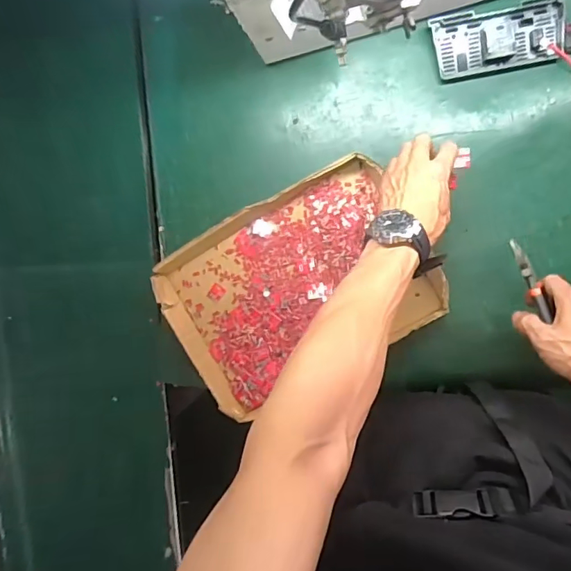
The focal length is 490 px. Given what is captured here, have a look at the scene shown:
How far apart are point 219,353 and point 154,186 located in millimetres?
245

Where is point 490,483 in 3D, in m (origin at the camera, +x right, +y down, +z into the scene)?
(0.162, 0.157, 0.382)

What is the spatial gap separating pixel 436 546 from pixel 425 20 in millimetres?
547

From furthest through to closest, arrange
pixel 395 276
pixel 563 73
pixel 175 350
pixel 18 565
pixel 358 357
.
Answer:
pixel 18 565, pixel 175 350, pixel 563 73, pixel 395 276, pixel 358 357

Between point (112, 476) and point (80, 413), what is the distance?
0.107 metres

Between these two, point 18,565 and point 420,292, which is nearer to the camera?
point 420,292

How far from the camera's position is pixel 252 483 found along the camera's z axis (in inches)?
12.38

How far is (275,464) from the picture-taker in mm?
318

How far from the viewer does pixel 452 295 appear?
24.25 inches

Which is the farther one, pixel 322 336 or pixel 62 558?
pixel 62 558

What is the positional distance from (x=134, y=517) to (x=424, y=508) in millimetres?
540

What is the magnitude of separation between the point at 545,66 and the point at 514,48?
50mm

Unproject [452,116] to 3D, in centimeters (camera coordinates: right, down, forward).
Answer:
(20.5, -20.6, 59.4)

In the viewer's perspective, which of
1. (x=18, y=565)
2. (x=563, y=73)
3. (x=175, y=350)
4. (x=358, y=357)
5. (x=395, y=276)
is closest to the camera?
(x=358, y=357)

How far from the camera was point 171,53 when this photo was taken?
25.78 inches

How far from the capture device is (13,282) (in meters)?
0.733

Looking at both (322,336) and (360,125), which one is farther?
(360,125)

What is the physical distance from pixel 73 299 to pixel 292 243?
1.094 ft

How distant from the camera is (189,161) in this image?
26.37 inches

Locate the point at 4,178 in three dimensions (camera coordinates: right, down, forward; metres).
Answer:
(-0.376, -0.143, 0.687)

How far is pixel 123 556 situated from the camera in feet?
2.487

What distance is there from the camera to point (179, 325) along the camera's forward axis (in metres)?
0.665

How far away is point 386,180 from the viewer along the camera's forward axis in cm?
56.0
